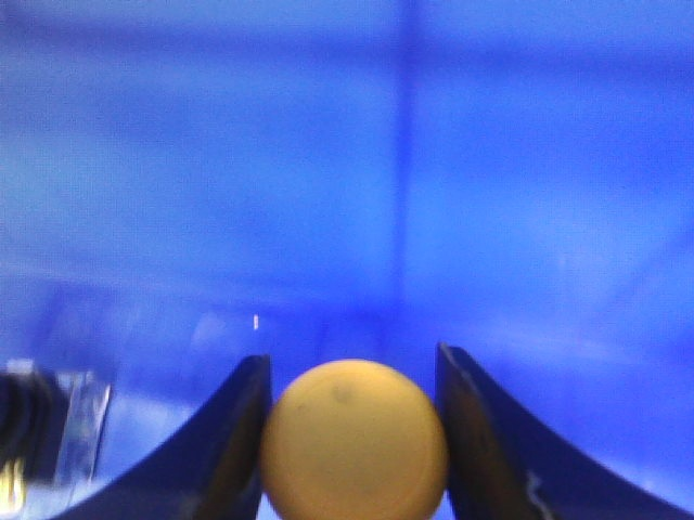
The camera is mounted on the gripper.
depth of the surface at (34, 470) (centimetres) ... 15.3
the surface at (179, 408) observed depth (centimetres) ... 18.6
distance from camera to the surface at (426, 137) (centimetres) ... 11.7
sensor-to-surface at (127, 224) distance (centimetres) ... 18.5
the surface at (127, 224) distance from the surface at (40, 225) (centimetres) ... 4.0
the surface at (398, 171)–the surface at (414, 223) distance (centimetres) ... 2.5
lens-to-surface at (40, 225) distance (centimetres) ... 20.0
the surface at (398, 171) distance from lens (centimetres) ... 13.0
